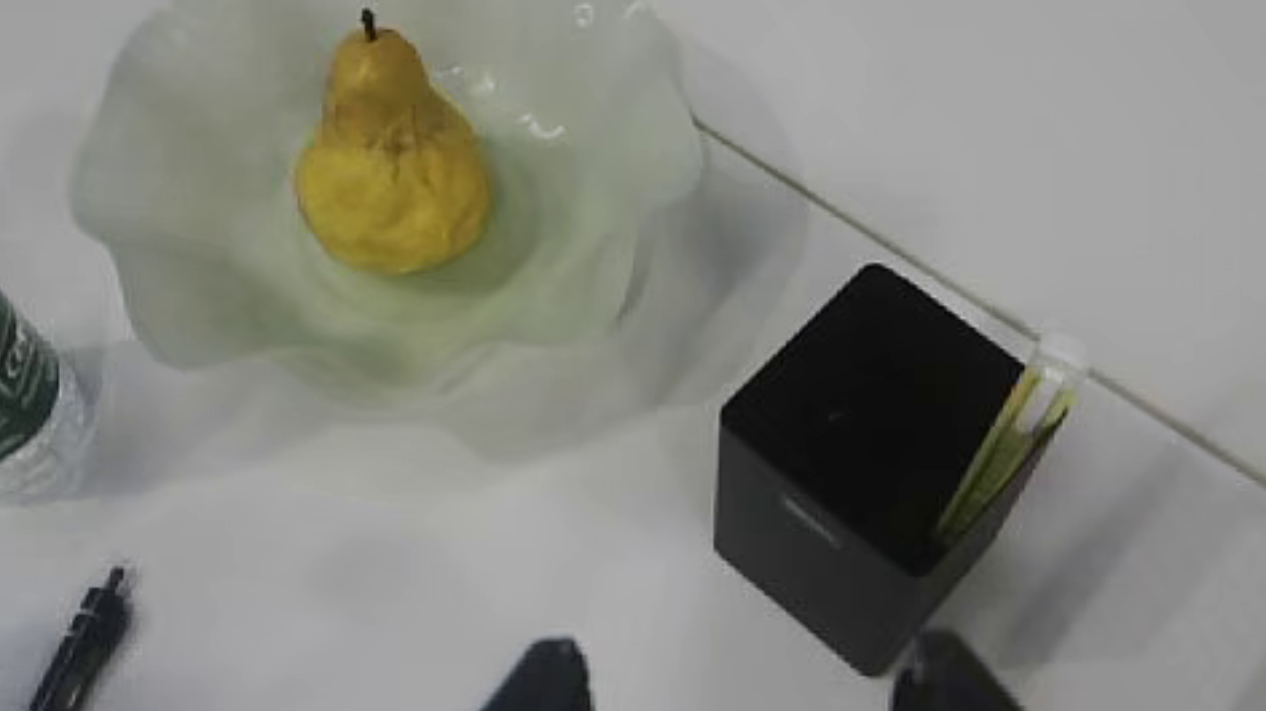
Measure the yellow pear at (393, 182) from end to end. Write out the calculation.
Physical size ≈ 7.1 cm
Endpoints: (327, 86), (446, 258)
Size in pixels = √((446 - 327)² + (258 - 86)²) = 209 px
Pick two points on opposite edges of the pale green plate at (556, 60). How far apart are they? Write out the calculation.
Physical size ≈ 21.2 cm
Endpoints: (120, 268), (670, 40)
Size in pixels = √((670 - 120)² + (268 - 40)²) = 595 px
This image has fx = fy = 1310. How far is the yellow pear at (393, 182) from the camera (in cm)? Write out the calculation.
Depth = focal length × physical size / size in pixels = 1310 × 7.1 / 209 = 44.5 cm
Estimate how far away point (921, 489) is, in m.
0.36
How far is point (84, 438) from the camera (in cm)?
46.9
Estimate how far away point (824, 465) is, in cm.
36.2
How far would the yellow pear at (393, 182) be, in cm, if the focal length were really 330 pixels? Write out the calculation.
Depth = focal length × physical size / size in pixels = 330 × 7.1 / 209 = 11.2 cm
